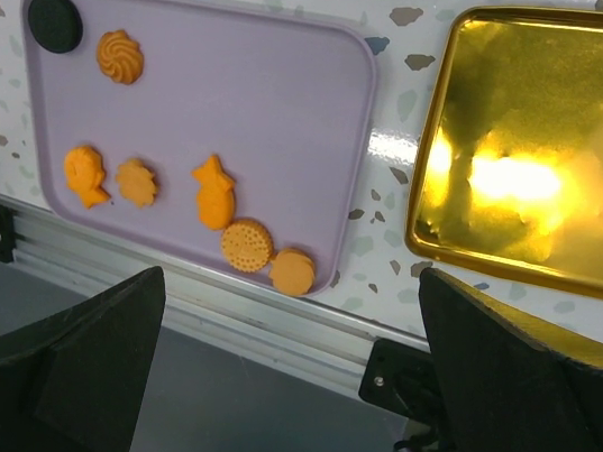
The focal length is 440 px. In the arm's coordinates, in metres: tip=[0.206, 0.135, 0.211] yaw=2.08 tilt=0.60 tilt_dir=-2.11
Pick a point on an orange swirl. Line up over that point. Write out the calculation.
Orange swirl: at (120, 58)
Spot straight below the gripper: (382, 153)
Offset right in the image ≈ -0.211 m
Offset up in the image ≈ 0.067 m
Image right, in the arm's axes = (cos(yaw), sin(yaw)) = (cos(2.08), sin(2.08)) = (-0.487, 0.873)
Image up, in the arm's axes = (-sin(yaw), cos(yaw)) = (-0.873, -0.487)
Move = offset right × image right + offset up × image up = -0.211 × (-0.487, 0.873) + 0.067 × (-0.873, -0.487) = (0.044, -0.217) m
New position = tip + move = (0.206, 0.135) + (0.044, -0.217) = (0.250, -0.082) m
Length of the move = √(0.044² + (-0.217)²) = 0.221 m
Lined up to begin with (within 0.02 m)? 0.221 ≥ 0.02, so no
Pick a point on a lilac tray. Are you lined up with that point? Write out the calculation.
Lilac tray: at (267, 92)
Spot straight below the gripper: (382, 153)
Offset right in the image ≈ -0.088 m
Offset up in the image ≈ 0.043 m
Image right, in the arm's axes = (cos(yaw), sin(yaw)) = (cos(2.08), sin(2.08)) = (-0.487, 0.873)
Image up, in the arm's axes = (-sin(yaw), cos(yaw)) = (-0.873, -0.487)
Move = offset right × image right + offset up × image up = -0.088 × (-0.487, 0.873) + 0.043 × (-0.873, -0.487) = (0.005, -0.098) m
New position = tip + move = (0.206, 0.135) + (0.005, -0.098) = (0.211, 0.037) m
Length of the move = √(0.005² + (-0.098)²) = 0.098 m
Lined up (within 0.02 m)? 0.098 ≥ 0.02, so no
